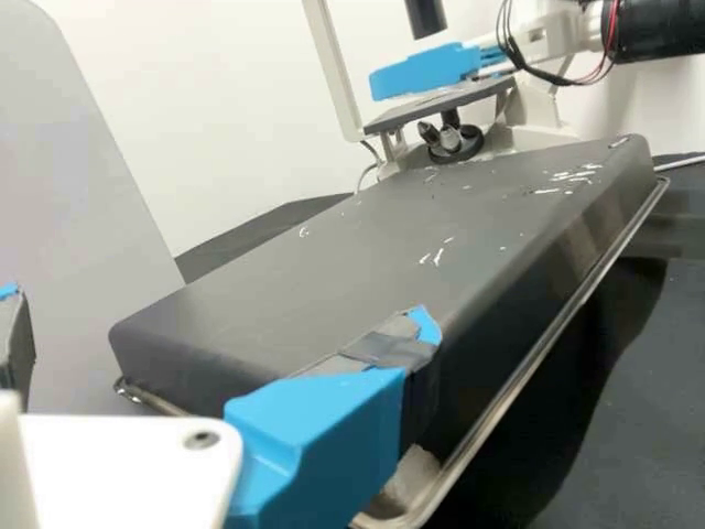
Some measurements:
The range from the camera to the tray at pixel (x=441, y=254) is 11 inches.
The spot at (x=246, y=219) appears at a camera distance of 42 inches.
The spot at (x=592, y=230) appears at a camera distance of 12 inches.
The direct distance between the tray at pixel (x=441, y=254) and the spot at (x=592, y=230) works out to 4 inches.
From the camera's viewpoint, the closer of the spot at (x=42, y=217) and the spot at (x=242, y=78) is the spot at (x=42, y=217).
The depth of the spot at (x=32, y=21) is 13 inches.
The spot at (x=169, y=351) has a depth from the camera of 11 inches.
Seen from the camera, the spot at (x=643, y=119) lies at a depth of 26 inches.
